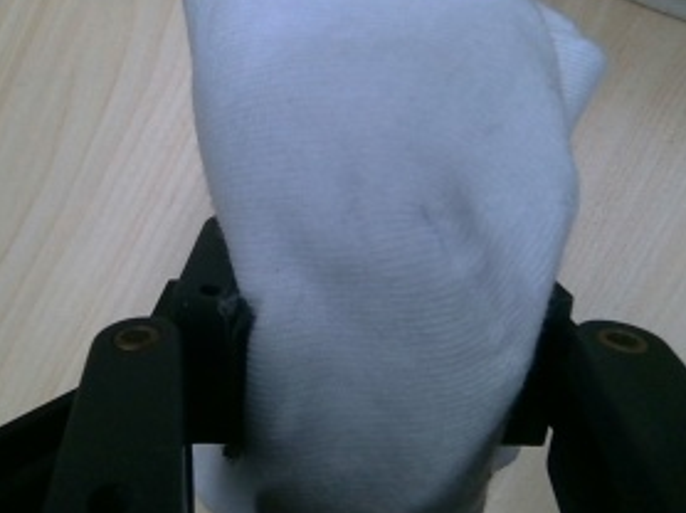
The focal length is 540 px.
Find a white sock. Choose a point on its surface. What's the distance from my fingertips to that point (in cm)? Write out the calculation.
Where the fingertips would meet: pixel (349, 255), depth ~ 11.2 cm
White sock: pixel (388, 225), depth ~ 7.4 cm
Ahead = object depth - fingertip depth = 7.4 - 11.2 = -3.8 cm
Right of the fingertips ~ 0.2 cm
Down from the fingertips ~ -0.6 cm
Total distance = sqrt(ahead**2 + right**2 + down**2) = sqrt((-3.8)**2 + 0.2**2 + (-0.6)**2) = 3.9 cm
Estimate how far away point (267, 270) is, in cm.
7.8
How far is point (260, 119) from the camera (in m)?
0.08
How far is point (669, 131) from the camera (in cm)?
18.5
